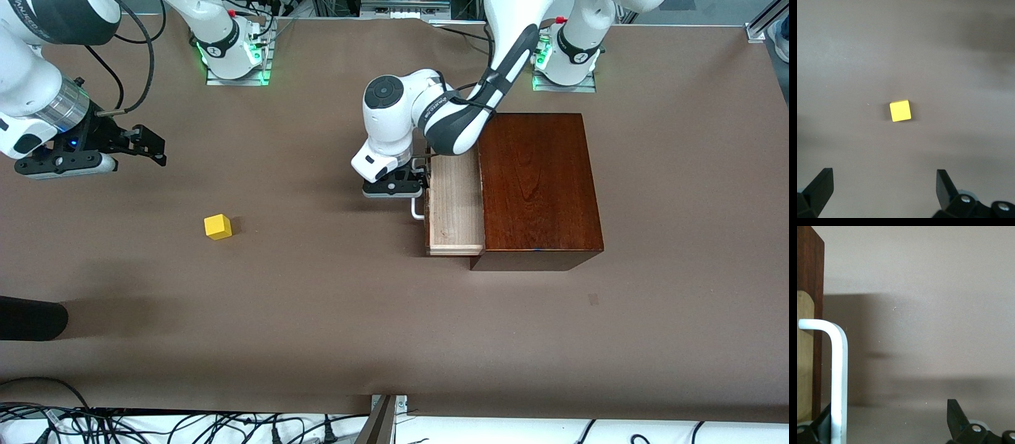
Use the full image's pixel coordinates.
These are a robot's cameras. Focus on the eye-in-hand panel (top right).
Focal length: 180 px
The yellow block at 901,110: how wide (millimetres)?
52 mm
Need depth of the yellow block at 901,110 from the camera. In millimetres, please.
460 mm
